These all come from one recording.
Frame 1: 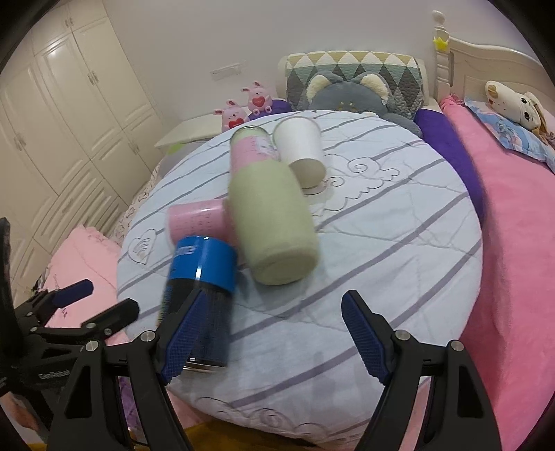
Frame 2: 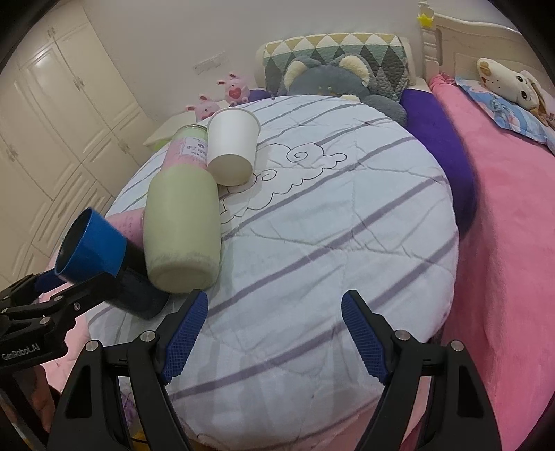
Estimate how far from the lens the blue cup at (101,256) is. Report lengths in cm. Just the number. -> 11.8
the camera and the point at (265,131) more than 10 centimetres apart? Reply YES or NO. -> YES.
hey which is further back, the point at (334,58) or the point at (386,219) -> point at (334,58)
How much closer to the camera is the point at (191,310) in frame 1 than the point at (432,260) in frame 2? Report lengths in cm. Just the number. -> 4.2
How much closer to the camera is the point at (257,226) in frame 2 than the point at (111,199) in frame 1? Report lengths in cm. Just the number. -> 123.3
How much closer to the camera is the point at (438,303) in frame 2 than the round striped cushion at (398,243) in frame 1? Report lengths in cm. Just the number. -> 6.7
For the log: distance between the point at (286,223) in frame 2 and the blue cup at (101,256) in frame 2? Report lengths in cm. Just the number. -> 15.8
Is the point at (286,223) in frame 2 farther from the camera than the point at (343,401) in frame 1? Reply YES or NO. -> YES.
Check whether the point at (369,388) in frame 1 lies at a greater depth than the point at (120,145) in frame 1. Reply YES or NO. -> NO.
